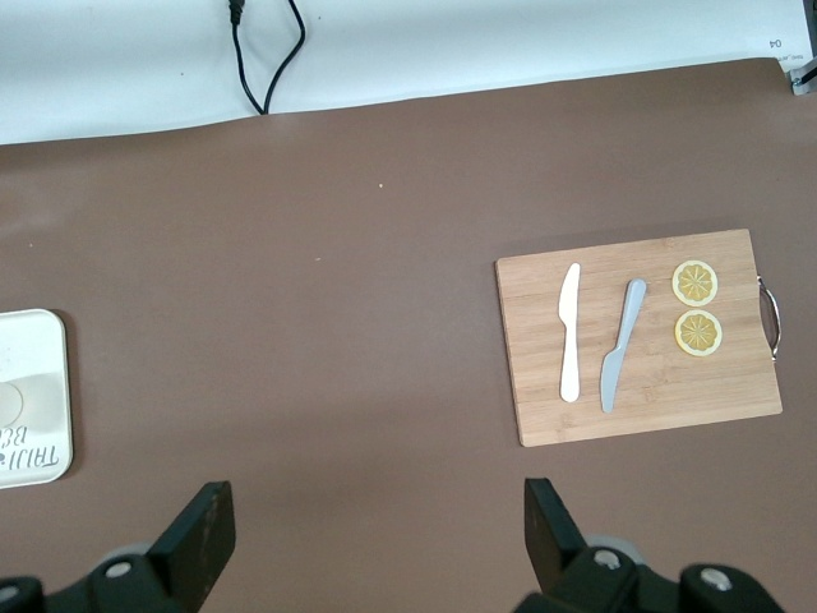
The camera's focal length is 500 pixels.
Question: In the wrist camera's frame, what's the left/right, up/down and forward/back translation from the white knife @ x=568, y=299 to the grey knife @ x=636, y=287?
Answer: 0.085 m right, 0.014 m up, 0.003 m back

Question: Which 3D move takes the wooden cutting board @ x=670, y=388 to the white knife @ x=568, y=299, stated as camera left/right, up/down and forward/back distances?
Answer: 0.126 m left, 0.112 m up, 0.008 m forward

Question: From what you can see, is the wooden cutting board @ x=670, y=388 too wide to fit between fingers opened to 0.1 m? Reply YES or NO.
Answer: YES

